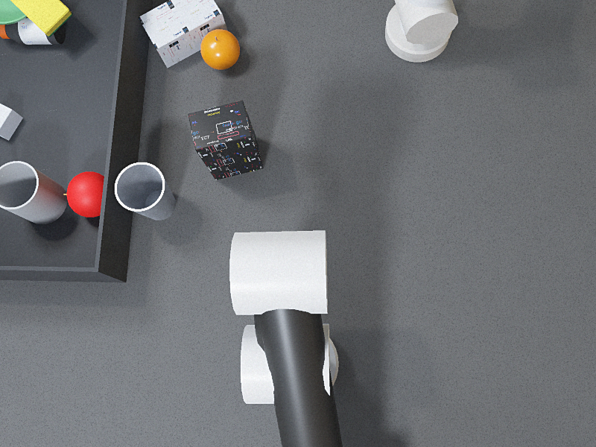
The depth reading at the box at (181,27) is one hundred two centimetres.
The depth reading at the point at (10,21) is one hundred three centimetres.
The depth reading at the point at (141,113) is one hundred six centimetres.
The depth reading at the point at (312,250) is sixty-six centimetres.
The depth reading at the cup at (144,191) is one hundred one centimetres.
